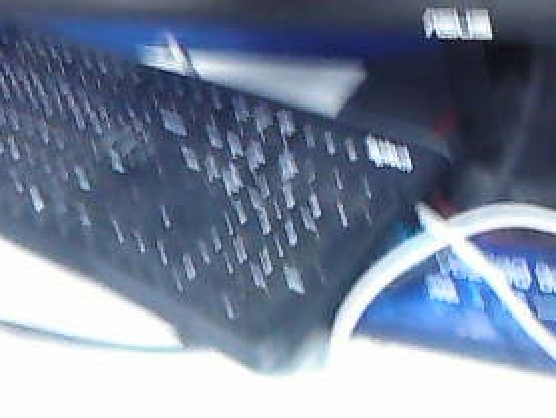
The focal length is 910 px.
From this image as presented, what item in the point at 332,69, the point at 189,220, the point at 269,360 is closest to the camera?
the point at 269,360

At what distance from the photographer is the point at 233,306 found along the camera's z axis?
1.462 ft

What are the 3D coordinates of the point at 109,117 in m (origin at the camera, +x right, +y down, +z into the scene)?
(-0.108, -0.059, 0.599)

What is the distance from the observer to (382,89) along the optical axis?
21.68 inches

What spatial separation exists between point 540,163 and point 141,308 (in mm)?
216

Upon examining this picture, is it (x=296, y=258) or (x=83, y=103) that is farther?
(x=83, y=103)

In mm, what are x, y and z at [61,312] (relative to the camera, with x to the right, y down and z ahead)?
(-119, 56, 536)

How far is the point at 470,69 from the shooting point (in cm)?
42.2

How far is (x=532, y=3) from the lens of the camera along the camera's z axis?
331mm

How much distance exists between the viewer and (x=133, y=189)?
1.763 ft

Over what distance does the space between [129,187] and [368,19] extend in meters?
0.21

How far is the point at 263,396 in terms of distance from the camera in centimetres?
45.1

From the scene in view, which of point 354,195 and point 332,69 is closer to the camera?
point 354,195

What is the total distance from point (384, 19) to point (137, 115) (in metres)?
0.25

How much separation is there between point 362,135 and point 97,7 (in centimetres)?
15.2

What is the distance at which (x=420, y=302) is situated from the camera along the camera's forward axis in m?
0.44

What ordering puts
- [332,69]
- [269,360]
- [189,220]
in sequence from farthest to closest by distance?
[332,69] > [189,220] > [269,360]

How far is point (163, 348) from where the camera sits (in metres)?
0.49

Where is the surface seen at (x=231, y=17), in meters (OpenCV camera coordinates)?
(-0.022, -0.088, 0.419)

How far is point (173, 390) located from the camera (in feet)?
1.55

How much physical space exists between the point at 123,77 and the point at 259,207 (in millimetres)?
195

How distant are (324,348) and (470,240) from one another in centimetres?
8.8

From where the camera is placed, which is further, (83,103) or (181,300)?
(83,103)
